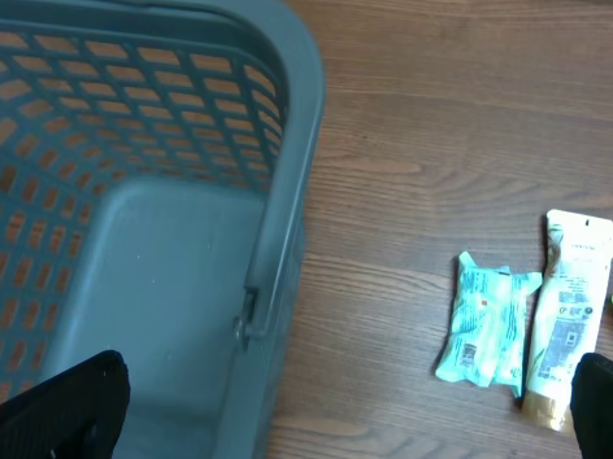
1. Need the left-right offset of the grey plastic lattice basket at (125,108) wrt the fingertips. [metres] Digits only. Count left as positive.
0.173
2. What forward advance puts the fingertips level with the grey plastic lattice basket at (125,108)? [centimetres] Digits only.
26.7
